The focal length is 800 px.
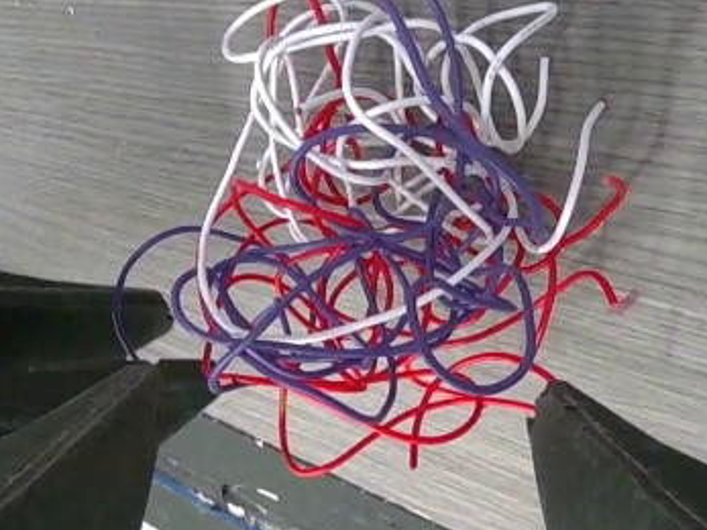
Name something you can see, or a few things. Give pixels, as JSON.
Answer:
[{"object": "cables", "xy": [375, 251]}]

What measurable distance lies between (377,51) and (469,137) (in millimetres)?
53

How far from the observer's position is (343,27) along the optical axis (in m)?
0.17

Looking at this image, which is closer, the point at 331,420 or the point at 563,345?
the point at 563,345

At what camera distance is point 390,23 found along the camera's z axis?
176mm

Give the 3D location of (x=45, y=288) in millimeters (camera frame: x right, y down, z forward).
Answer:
(-85, 7, 220)

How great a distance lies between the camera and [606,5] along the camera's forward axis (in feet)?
0.57

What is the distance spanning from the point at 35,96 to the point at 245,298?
0.13m

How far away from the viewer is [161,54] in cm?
27.0

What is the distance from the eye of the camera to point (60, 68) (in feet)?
1.01

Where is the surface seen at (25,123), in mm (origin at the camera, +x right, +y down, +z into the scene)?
(-140, -60, 342)

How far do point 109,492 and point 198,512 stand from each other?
296 millimetres

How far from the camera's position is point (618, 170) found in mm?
189

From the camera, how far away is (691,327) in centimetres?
19.5

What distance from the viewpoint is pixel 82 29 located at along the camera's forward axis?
29.0 cm

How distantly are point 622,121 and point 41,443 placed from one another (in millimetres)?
142

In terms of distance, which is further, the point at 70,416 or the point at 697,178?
the point at 697,178

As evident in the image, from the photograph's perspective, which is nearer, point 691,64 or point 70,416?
point 70,416
